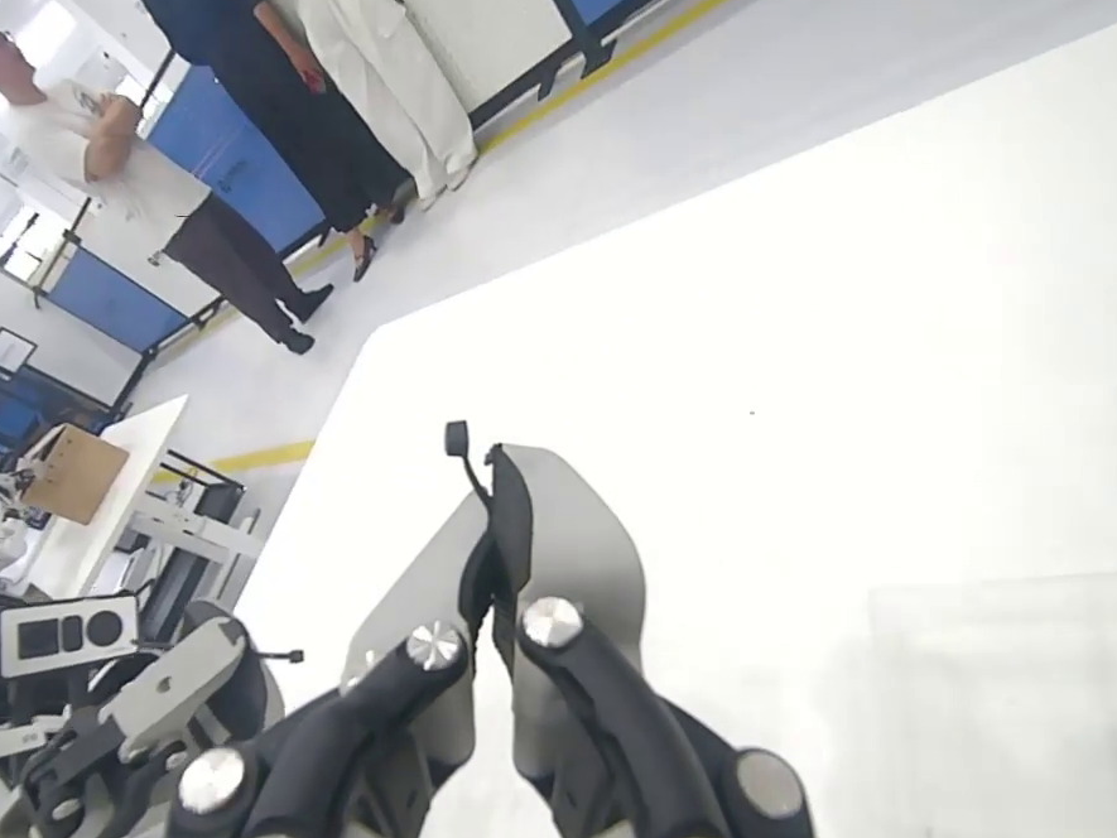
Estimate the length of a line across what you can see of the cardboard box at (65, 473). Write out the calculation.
Real span ≈ 22.9 cm
Edges: (47, 511), (87, 431)
Span in the image = sqrt((87 - 47)^2 + (511 - 431)^2) = 89 px
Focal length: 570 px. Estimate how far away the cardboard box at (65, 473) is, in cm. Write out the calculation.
Distance from the camera = focal length * real span / span in the image = 570 * 22.9 / 89 = 146.7 cm
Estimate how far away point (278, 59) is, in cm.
219.8
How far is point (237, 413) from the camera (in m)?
3.023
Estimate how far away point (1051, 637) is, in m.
0.218
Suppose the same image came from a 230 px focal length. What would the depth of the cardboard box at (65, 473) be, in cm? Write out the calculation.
Distance from the camera = focal length * real span / span in the image = 230 * 22.9 / 89 = 59.2 cm
